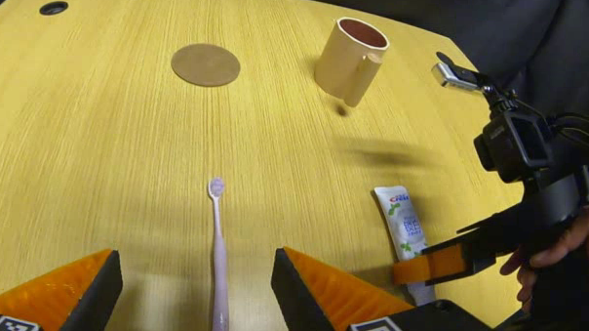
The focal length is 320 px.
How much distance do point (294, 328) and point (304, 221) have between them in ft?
0.598

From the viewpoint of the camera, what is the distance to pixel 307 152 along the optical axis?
346mm

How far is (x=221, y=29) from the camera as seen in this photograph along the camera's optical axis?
1.432 ft

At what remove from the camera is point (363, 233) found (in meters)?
0.312

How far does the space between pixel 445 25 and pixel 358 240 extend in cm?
78.1

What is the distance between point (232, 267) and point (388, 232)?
0.171 meters

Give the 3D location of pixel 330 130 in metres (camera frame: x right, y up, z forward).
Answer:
(0.044, 0.047, 0.379)

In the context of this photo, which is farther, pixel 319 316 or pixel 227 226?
pixel 227 226

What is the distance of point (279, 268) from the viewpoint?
15.2 centimetres

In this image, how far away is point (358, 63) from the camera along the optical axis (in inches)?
14.34

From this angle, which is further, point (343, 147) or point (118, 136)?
point (343, 147)

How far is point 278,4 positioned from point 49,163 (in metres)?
0.535

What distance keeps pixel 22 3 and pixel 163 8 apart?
29.4cm

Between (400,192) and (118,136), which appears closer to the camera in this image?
(118,136)

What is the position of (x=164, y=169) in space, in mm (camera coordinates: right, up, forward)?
(-121, -6, 274)

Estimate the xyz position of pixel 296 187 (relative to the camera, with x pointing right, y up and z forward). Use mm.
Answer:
(3, -26, 316)

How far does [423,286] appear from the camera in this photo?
278 mm

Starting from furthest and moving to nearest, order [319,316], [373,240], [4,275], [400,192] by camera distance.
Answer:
[400,192] → [373,240] → [4,275] → [319,316]

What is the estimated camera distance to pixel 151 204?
25.1cm

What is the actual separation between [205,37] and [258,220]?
0.316 meters

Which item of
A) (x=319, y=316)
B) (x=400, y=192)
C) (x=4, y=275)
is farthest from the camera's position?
(x=400, y=192)

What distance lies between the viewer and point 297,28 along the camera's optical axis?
50.8cm

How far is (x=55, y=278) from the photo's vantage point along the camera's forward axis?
0.306 feet
